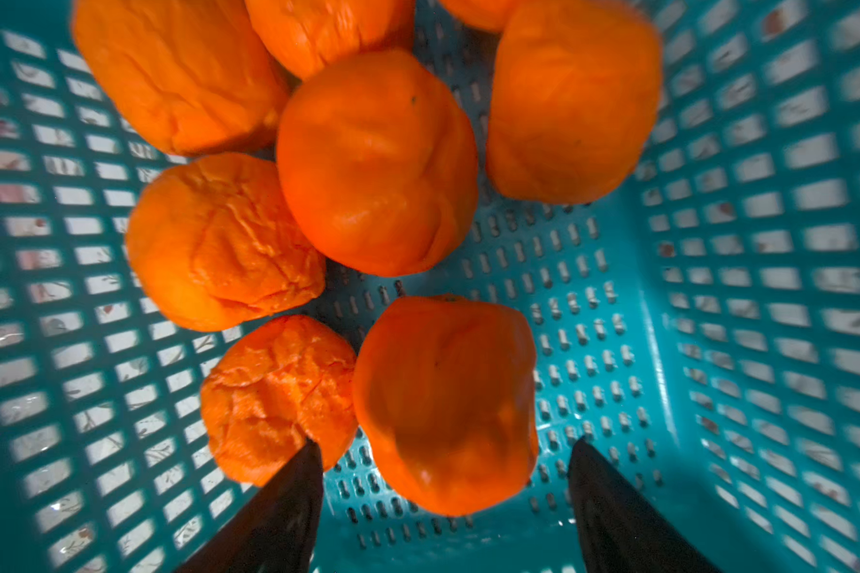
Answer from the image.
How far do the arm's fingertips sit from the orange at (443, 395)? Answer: approximately 21 mm
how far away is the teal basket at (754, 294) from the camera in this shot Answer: approximately 108 mm
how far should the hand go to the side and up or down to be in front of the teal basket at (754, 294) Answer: right by 100 mm, up by 35 mm
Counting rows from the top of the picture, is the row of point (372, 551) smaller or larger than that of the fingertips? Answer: larger
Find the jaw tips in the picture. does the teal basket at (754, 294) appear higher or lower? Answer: higher
